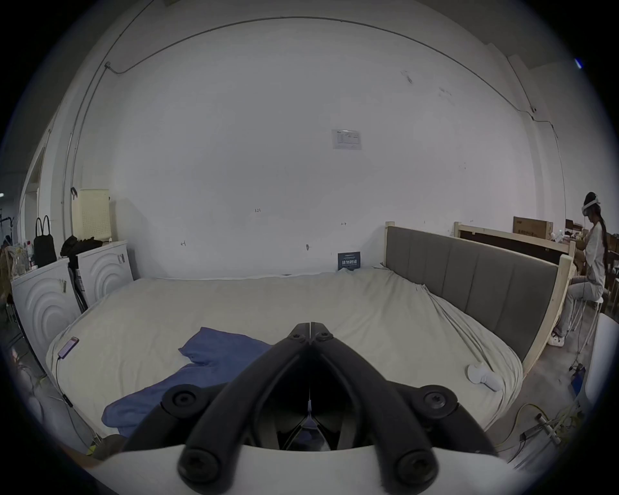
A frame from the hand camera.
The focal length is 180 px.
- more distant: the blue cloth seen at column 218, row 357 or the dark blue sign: dark blue sign
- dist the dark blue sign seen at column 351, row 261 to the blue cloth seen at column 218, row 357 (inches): 44.3
